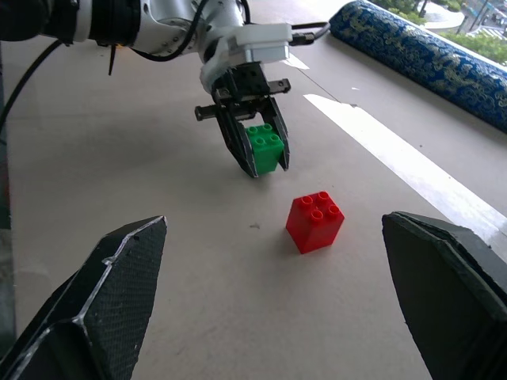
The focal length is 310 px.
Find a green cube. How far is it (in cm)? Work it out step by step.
Position in the image: (266, 149)
Opposite edges: (261, 125), (273, 171)
Apparent size = sqrt((273 - 261)^2 + (171 - 125)^2) = 48 px
Physical size ≈ 4.4 cm
Distance = focal length * physical size / apparent size = 310 * 4.4 / 48 = 28.4 cm
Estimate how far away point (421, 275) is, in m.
0.07
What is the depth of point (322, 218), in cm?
22.0
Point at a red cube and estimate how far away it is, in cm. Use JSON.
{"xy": [315, 221], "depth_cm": 21.7}
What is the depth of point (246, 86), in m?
0.27
